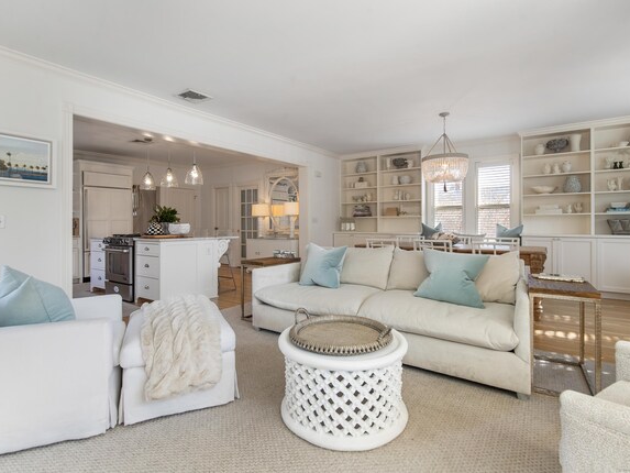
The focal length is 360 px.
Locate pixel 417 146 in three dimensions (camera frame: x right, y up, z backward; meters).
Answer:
(1.82, 1.60, -6.37)

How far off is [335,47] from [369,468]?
283 cm

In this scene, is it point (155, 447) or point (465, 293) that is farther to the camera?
point (465, 293)

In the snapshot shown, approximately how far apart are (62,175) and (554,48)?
4328 millimetres

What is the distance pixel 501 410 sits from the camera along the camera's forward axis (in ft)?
6.50

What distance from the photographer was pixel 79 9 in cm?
229

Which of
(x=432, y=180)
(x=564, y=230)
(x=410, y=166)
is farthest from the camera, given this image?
(x=410, y=166)

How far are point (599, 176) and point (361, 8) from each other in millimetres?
4797

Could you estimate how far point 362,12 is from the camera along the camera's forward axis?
2.39 meters

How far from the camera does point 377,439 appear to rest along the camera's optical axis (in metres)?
1.65

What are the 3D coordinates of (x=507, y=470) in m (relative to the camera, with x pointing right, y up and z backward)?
(0.81, -0.98, -1.52)

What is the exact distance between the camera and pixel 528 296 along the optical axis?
216 centimetres

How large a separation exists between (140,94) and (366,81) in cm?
235

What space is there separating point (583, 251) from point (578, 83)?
7.90 feet

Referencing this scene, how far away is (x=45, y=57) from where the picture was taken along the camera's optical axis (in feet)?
9.68

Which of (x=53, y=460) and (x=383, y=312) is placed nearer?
(x=53, y=460)

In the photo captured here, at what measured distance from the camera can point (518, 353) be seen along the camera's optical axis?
2.09 m

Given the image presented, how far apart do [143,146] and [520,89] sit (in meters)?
5.83

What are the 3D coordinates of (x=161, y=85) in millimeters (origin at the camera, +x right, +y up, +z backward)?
(-1542, 1514, -3529)

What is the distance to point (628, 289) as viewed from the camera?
15.4 feet

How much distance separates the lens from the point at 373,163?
715 centimetres

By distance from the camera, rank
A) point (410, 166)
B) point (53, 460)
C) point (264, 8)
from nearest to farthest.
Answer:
point (53, 460), point (264, 8), point (410, 166)

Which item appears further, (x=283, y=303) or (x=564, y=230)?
(x=564, y=230)
